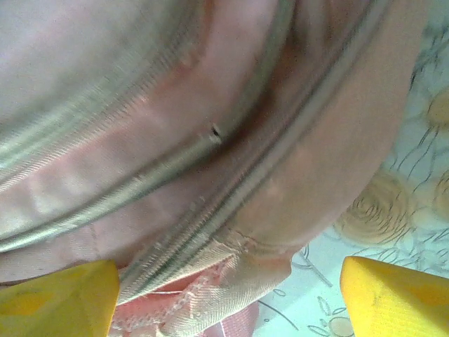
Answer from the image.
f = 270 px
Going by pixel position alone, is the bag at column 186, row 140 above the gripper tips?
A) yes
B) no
A) yes
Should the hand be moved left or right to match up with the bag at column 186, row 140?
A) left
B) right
A) left
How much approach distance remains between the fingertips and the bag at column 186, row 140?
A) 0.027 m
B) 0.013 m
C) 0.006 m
A) 0.027 m
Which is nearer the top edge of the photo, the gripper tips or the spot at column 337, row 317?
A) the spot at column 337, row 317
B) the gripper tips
B) the gripper tips
